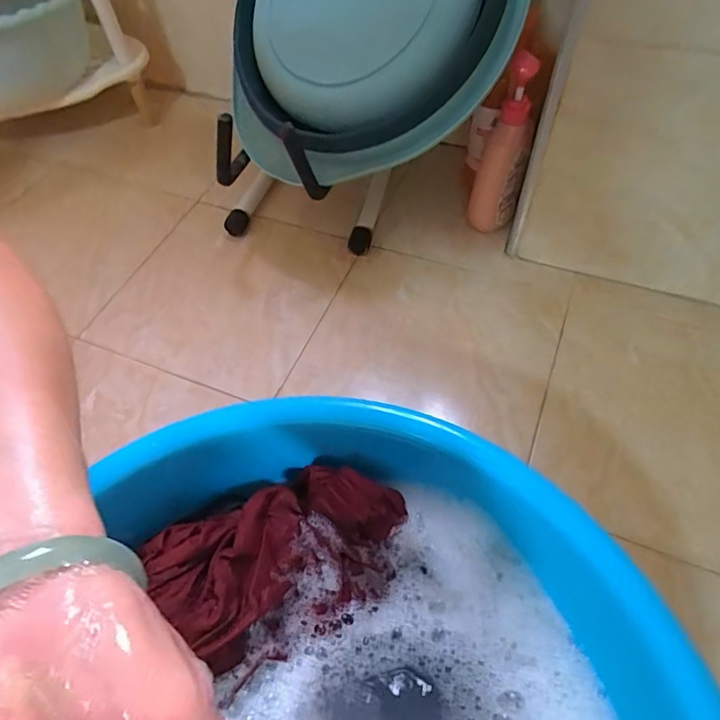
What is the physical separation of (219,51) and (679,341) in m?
0.90

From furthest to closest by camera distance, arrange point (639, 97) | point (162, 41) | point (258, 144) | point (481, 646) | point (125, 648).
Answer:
point (162, 41) → point (258, 144) → point (639, 97) → point (481, 646) → point (125, 648)

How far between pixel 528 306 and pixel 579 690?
43.3 centimetres

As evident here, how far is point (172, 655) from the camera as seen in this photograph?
0.16 m

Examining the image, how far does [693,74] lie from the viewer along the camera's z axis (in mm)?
459

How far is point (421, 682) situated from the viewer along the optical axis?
0.35 meters

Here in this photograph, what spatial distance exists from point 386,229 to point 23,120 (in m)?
0.70

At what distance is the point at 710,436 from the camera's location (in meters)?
0.54

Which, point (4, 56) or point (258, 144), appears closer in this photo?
point (258, 144)

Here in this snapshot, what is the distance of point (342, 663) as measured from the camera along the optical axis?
14.19 inches

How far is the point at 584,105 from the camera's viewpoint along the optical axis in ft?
1.71

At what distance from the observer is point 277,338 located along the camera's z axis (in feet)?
2.15

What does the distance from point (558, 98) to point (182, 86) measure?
2.490 feet

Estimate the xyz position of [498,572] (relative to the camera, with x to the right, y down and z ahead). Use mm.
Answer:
(105, 162, 375)

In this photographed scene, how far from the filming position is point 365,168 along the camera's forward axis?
1.954ft

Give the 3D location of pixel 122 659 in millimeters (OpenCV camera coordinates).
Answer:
(-72, 91, 149)

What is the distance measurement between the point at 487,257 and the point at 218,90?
648 mm

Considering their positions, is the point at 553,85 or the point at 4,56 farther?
the point at 4,56

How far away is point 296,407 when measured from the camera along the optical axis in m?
0.39

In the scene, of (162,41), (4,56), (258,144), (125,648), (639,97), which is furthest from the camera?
(162,41)

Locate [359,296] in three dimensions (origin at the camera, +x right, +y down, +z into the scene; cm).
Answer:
(0.0, -8.8, 68.8)

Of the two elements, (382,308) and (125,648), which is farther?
(382,308)

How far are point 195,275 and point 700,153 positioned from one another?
25.40 inches
